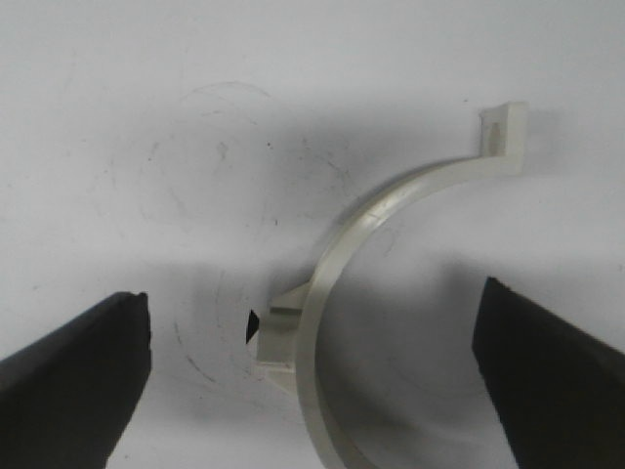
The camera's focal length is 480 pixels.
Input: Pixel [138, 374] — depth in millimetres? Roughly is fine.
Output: About 98 mm.
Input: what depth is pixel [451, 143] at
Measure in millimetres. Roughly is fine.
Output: About 155 mm.
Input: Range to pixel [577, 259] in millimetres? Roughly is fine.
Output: About 155 mm.
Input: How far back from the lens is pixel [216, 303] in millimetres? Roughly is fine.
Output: About 158 mm.
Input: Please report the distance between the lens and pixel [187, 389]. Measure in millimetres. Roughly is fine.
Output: About 159 mm.
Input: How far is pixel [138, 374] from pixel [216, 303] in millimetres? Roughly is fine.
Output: About 61 mm.
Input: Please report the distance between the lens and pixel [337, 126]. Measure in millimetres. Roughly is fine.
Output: About 155 mm.
